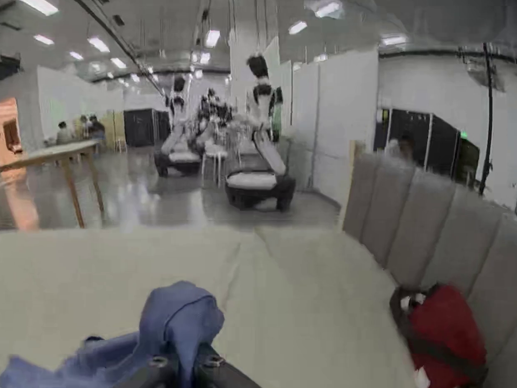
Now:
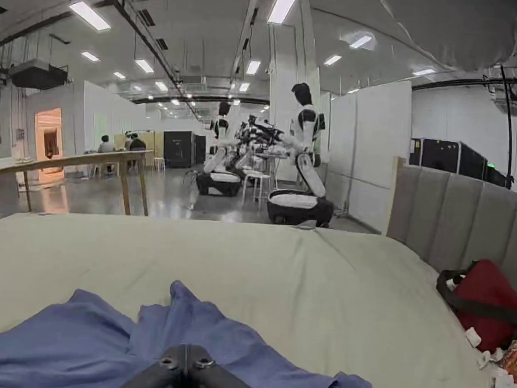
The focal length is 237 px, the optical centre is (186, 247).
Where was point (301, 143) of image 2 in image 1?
[257, 119]
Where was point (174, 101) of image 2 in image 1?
[134, 77]
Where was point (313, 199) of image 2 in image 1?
[272, 178]
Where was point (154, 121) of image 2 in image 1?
[115, 99]
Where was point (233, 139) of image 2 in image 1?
[192, 115]
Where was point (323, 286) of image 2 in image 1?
[245, 319]
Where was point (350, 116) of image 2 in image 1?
[313, 87]
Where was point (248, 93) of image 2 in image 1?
[209, 64]
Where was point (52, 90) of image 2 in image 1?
[6, 80]
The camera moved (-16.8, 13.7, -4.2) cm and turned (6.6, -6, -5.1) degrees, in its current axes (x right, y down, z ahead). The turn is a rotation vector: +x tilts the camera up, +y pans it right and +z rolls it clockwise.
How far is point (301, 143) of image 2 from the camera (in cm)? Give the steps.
In image 1: (257, 119)
Lens distortion: too large to triangulate
Estimated depth ≈ 195.7 cm
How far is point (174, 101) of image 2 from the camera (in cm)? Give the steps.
In image 1: (134, 77)
Lens distortion: too large to triangulate
Estimated depth ≈ 716.8 cm
